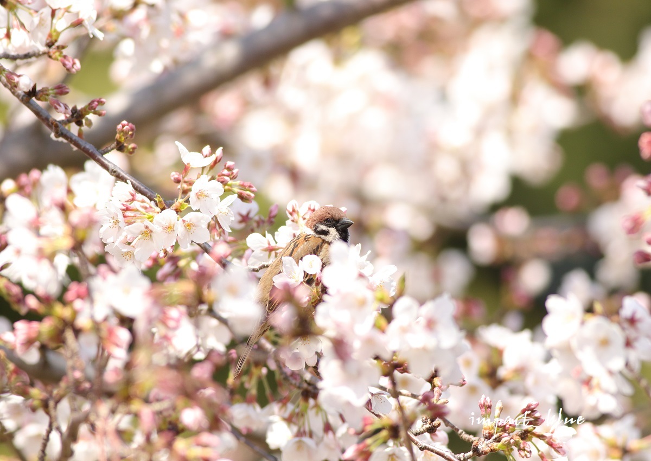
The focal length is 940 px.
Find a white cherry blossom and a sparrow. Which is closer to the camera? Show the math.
White cherry blossom: pixel (111, 223), depth ≈ 58.3 cm
Sparrow: pixel (297, 248), depth ≈ 65.3 cm
Depths: 58.3 < 65.3
Closer: white cherry blossom
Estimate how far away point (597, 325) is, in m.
0.660
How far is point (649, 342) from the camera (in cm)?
66.9
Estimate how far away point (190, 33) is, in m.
0.790
